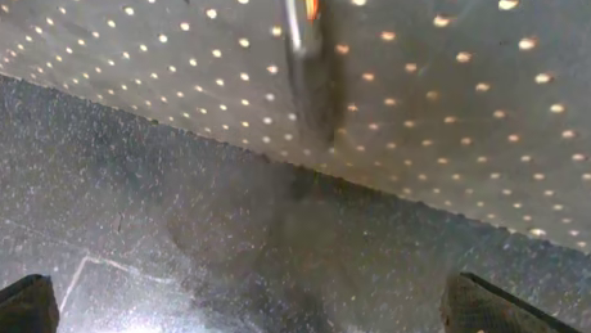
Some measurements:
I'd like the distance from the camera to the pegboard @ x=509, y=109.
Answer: 16.9 centimeters.
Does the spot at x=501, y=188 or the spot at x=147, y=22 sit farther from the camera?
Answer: The spot at x=501, y=188.
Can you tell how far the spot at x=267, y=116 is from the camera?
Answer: 22.9 centimeters.
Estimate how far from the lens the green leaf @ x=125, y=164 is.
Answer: I can't spot any green leaf.
